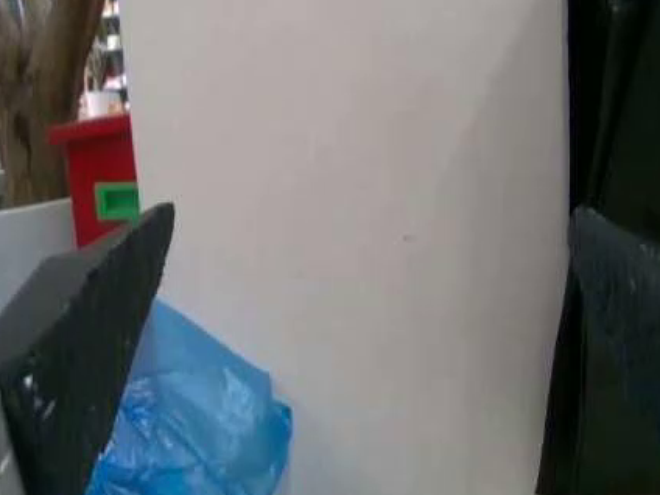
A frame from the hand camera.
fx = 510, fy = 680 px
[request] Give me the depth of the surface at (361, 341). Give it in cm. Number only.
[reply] 52.7
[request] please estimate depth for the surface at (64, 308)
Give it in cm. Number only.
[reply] 8.5
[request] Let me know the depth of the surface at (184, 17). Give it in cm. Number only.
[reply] 47.1
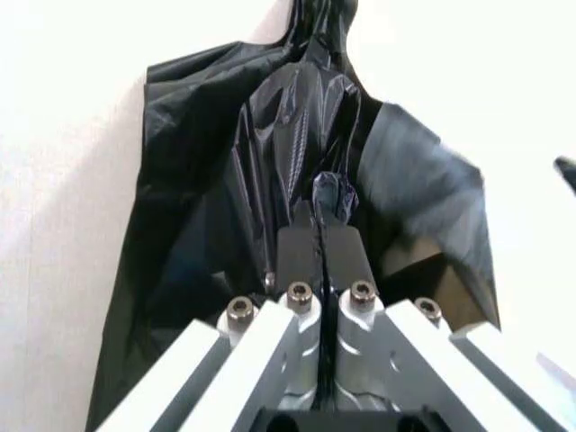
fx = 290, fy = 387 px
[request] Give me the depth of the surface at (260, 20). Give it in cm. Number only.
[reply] 27.7
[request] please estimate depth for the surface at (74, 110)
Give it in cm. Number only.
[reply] 23.2
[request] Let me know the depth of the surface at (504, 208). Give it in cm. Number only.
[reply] 57.0
